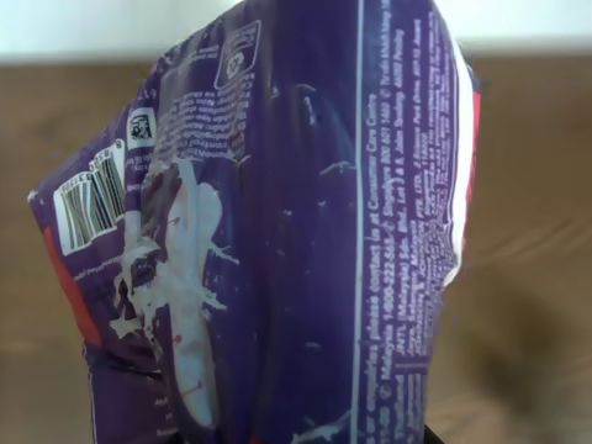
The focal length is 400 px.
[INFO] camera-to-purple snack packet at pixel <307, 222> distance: 6 cm
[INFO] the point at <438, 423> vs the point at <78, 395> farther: the point at <438, 423>
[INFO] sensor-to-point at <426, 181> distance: 6 cm
